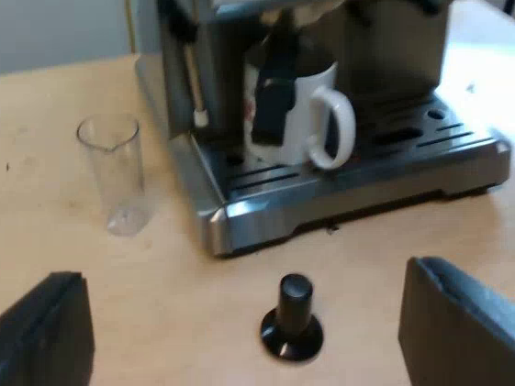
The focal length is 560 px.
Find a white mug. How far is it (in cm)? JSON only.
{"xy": [316, 95], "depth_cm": 46.5}
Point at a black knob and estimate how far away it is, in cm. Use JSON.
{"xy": [291, 332], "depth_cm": 41.8}
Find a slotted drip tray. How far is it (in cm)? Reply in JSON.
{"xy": [401, 130], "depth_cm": 55.8}
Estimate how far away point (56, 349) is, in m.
0.098
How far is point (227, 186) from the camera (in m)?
0.493
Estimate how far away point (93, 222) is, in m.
0.536
